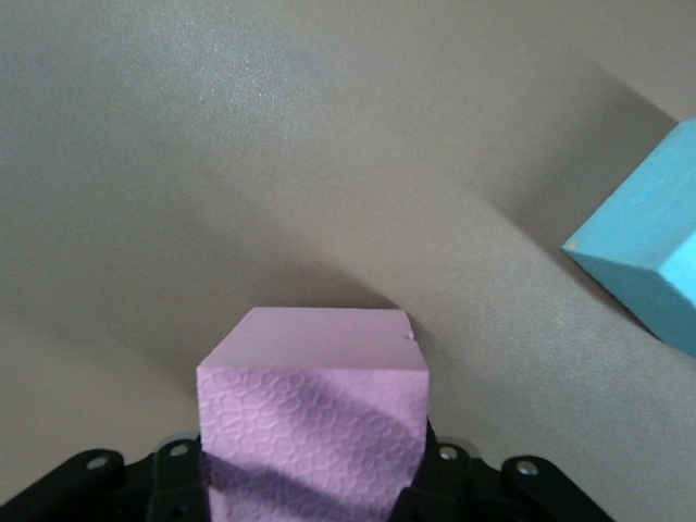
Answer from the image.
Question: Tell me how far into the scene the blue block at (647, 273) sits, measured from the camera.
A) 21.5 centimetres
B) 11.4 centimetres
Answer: B

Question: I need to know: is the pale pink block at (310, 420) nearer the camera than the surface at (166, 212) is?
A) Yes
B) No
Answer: A

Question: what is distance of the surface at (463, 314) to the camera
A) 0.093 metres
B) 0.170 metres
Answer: B

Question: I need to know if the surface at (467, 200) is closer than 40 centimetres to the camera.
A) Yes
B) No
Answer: A

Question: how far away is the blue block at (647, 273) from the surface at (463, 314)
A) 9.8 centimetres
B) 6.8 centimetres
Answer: B

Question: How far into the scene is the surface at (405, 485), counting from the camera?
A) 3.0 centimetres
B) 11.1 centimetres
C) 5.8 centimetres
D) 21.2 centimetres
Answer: B

